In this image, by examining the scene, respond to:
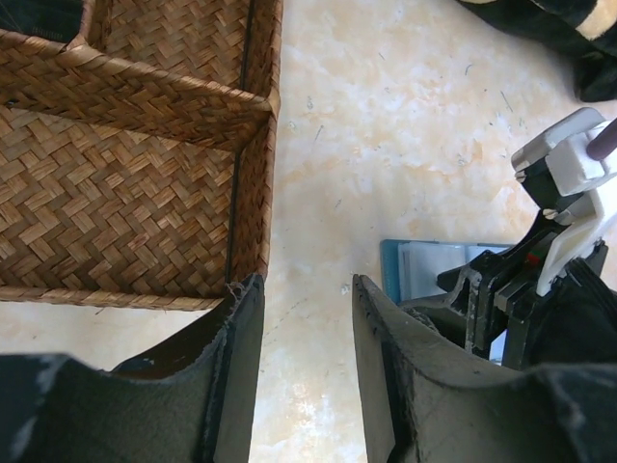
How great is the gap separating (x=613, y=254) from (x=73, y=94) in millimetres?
529

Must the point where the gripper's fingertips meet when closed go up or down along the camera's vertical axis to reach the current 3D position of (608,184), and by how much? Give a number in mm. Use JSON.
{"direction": "up", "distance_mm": 39}

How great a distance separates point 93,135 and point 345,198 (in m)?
0.179

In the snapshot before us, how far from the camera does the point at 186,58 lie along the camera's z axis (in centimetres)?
28.8

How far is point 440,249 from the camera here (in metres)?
0.344

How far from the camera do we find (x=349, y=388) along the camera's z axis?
299mm

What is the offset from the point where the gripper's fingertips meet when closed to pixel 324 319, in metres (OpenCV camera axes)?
(0.012, 0.044, 0.150)

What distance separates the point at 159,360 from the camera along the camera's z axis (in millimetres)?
76

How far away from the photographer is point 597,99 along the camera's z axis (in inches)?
18.36

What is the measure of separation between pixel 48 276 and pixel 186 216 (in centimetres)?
8.5

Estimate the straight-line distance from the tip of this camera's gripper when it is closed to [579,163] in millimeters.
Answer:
119

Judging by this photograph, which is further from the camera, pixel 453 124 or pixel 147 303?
pixel 453 124

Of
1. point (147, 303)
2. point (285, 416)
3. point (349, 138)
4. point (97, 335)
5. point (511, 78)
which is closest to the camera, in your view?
point (147, 303)

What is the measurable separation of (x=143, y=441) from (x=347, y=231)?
0.274 metres

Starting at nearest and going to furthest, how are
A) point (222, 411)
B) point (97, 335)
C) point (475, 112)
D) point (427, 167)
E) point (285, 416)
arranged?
point (222, 411), point (97, 335), point (285, 416), point (427, 167), point (475, 112)

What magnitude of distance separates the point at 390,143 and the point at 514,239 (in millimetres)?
157

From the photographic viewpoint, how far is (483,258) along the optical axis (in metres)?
0.212

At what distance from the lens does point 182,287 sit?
0.262 metres

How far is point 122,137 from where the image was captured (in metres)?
0.261

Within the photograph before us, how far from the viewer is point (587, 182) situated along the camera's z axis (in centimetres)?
16.5

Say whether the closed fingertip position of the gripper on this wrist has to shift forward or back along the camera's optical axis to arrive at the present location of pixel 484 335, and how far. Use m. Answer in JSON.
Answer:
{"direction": "forward", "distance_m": 0.069}

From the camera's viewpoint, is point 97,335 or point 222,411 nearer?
point 222,411

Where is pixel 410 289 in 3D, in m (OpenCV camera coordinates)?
(0.079, 0.045, 0.323)

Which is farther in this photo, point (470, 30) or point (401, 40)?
point (470, 30)

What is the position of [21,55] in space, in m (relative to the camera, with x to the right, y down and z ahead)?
(-0.130, -0.080, 0.186)

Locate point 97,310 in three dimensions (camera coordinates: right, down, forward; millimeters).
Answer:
(-122, 46, 240)

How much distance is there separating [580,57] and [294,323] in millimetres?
442
